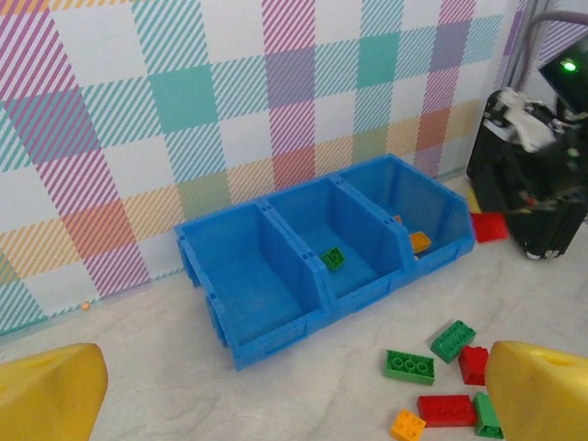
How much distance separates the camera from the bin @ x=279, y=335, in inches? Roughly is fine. 20 in
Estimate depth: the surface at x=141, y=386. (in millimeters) 523 mm
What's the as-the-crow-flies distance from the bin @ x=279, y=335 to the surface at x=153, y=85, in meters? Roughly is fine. 0.39 m
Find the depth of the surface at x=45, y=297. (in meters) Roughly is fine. 0.62 m
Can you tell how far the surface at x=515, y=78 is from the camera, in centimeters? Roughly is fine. 85 cm
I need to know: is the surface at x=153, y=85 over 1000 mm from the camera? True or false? false
